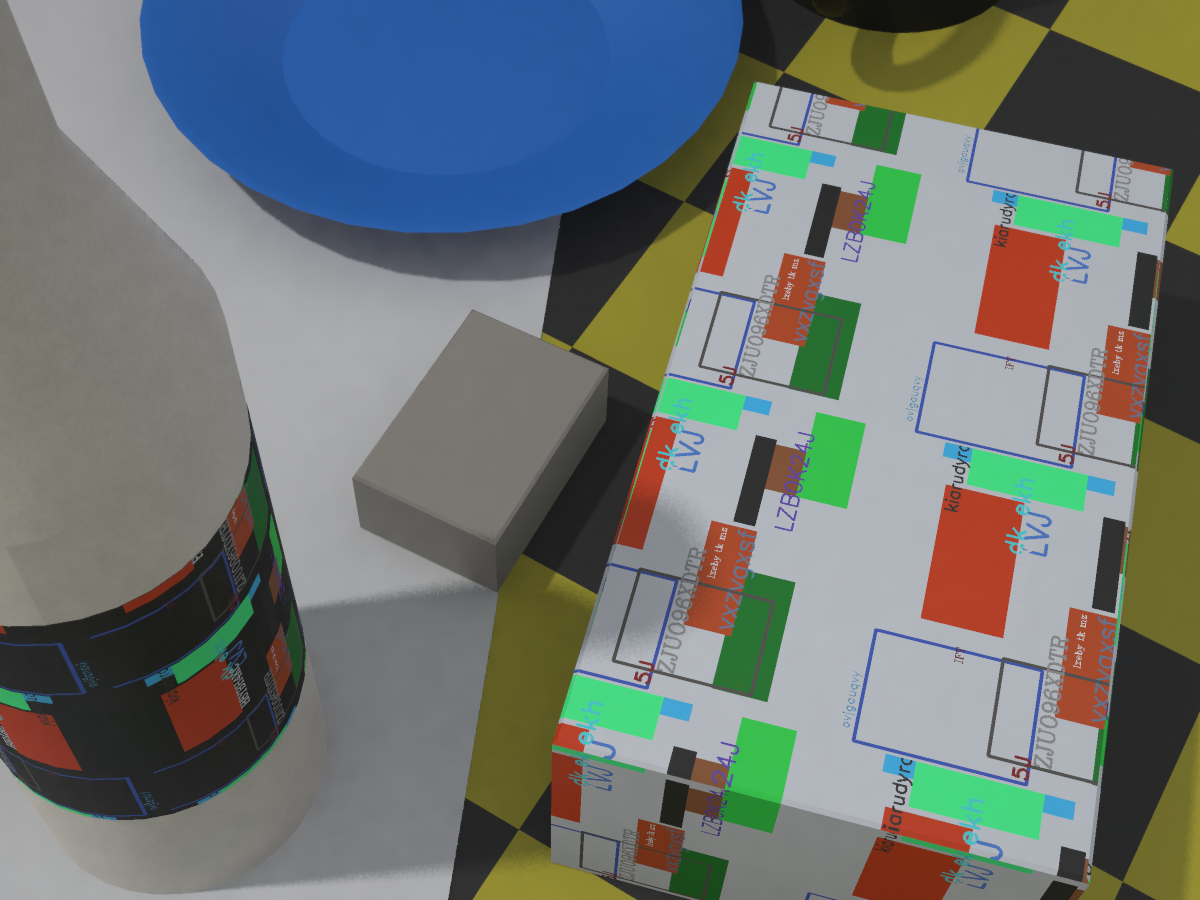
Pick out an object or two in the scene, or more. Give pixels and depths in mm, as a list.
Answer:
- block (482, 449): 383 mm

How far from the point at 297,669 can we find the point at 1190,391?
9.00 inches

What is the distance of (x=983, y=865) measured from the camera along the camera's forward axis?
30.0cm

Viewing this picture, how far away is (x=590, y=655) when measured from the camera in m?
0.32

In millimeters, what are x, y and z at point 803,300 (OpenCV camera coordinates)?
(42, -31, 361)

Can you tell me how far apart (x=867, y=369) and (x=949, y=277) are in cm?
3.1

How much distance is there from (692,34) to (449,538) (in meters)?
0.16

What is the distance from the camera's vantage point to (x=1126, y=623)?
39.0 centimetres

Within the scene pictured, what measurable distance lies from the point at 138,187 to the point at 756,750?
23.7 centimetres

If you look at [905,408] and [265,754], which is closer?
[265,754]

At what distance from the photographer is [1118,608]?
323 millimetres

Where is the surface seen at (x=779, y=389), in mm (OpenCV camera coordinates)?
(35, -12, 348)

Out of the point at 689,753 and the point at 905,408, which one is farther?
the point at 905,408

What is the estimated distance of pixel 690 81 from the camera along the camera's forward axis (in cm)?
45.2

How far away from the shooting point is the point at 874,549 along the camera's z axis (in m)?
0.33

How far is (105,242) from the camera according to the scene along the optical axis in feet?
0.74

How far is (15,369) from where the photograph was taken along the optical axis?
22.0 centimetres

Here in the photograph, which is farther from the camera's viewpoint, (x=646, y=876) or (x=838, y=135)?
(x=838, y=135)
